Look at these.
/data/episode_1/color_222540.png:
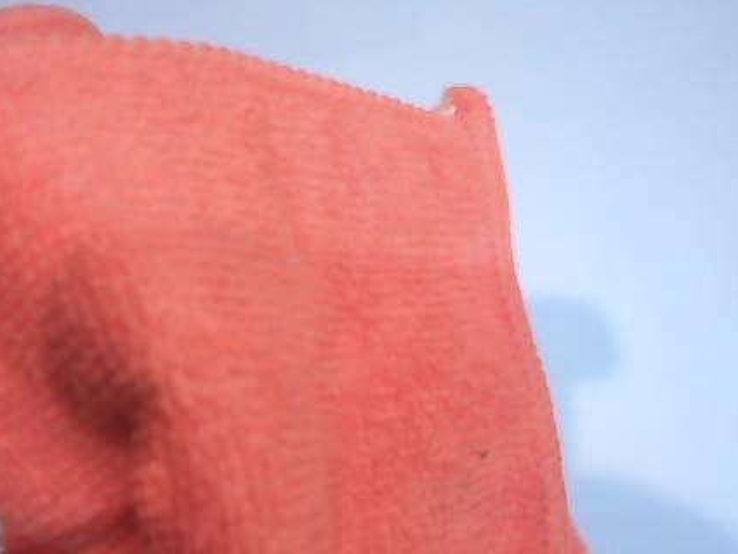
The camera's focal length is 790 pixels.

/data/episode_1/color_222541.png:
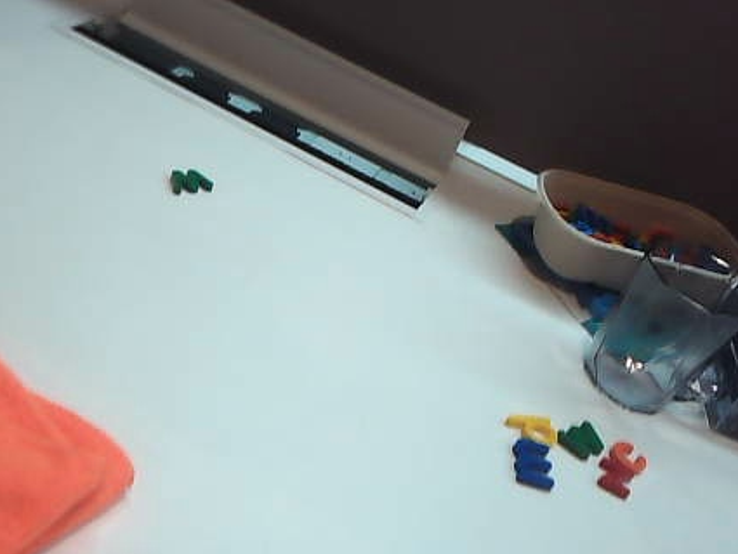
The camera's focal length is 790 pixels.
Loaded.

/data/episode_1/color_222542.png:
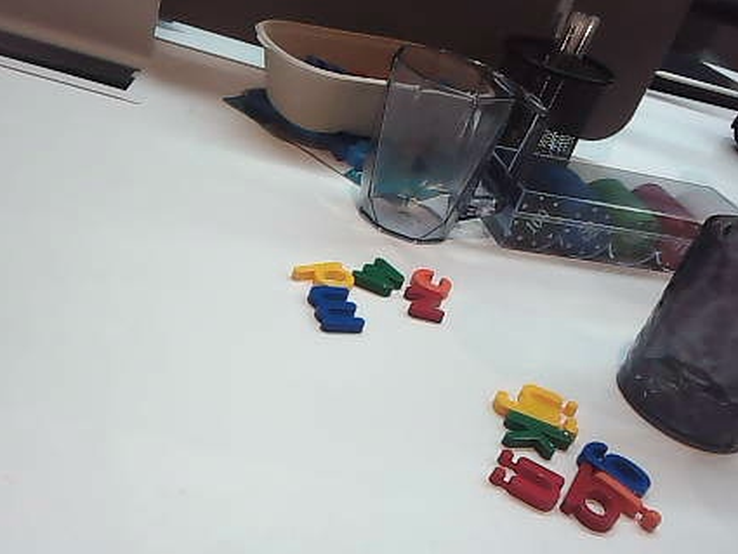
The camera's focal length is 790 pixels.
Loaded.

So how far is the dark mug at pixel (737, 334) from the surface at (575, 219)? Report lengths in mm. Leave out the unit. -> 181
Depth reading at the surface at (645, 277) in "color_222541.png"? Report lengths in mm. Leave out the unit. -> 536
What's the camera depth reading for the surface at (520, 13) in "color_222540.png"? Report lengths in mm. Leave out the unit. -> 309
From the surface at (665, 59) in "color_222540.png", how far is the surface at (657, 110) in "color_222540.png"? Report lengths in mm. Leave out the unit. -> 22
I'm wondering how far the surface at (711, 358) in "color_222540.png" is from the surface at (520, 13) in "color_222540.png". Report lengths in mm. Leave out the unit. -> 147
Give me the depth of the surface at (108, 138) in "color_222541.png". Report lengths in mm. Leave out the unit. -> 619
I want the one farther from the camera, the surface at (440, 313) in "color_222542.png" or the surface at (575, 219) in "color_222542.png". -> surface at (575, 219) in "color_222542.png"
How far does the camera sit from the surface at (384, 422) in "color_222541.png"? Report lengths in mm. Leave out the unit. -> 480
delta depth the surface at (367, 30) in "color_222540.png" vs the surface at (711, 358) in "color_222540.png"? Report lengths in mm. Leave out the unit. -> 53
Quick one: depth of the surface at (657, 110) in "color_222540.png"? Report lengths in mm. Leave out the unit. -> 291
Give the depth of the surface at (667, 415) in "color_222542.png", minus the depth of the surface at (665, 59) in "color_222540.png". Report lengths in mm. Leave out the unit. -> 105
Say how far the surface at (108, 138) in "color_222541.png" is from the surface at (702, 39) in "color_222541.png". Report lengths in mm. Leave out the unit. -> 482
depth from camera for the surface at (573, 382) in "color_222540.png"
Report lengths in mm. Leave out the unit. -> 256
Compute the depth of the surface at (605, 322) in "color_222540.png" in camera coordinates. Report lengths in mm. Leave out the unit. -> 263
